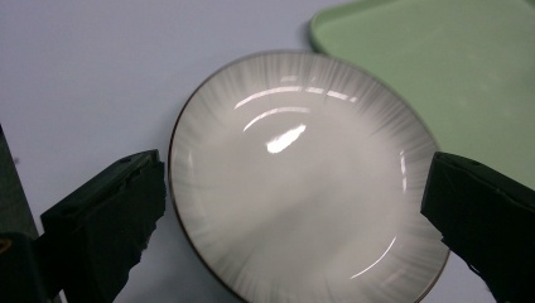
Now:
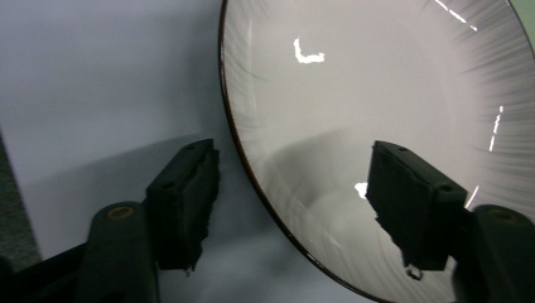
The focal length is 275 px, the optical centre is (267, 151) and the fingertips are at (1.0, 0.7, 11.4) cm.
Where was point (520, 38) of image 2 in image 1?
[398, 103]
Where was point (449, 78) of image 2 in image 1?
[363, 141]
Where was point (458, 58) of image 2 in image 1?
[366, 124]
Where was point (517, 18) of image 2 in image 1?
[389, 90]
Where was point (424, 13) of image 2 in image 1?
[328, 102]
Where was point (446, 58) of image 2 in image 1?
[356, 128]
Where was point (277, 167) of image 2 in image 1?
[226, 249]
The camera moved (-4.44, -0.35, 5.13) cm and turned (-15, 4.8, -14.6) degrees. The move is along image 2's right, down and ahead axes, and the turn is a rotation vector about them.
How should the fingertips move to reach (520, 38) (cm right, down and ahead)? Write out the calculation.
In image 1: (398, 103)
Lens distortion: small
With the camera's turn undone = (398, 103) rotated by (15, -4.8, 14.6) degrees = (396, 62)
Disparity in x = 396 − 520 = -124 px
Pixels from centre = 396 − 267 = 129 px
Depth = (focal length × move right − pixels from centre × move ahead) / disparity = (275 × (-4.44) − 129 × 5.13) / (-124) = (-1221 − 661.77) / (-124) = -1882.77 / (-124) = 15.2 cm
Right of the camera = (x − centre x) × depth / focal length = (520 − 267) × 15.2 / 275 = 14.0 cm
Down from the camera = (y − centre y) × depth / focal length = (38 − 151) × 15.2 / 275 = -6.2 cm
Offset = (right, down, depth) − fingertips = (14.0, -6.2, 15.2) − (1.0, 0.7, 11.4) = (13.0, -6.9, 3.8) cm
Is that point where the fingertips would close? no
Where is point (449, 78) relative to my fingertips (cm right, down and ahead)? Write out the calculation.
In image 1: (363, 141)
Lens distortion: small
With the camera's turn undone = (363, 141) rotated by (15, -4.8, 14.6) degrees = (349, 91)
Disparity in x = 349 − 449 = -100 px
Pixels from centre = 349 − 267 = 82 px
Depth = (focal length × move right − pixels from centre × move ahead) / disparity = (275 × (-4.44) − 82 × 5.13) / (-100) = (-1221 − 420.66) / (-100) = -1641.66 / (-100) = 16.4 cm
Right of the camera ≈ 11.0 cm
Down from the camera ≈ -4.4 cm
Offset = (right, down, depth) − fingertips = (11.0, -4.4, 16.4) − (1.0, 0.7, 11.4) = (10.0, -5.1, 5.0) cm
Is that point where the fingertips would close? no
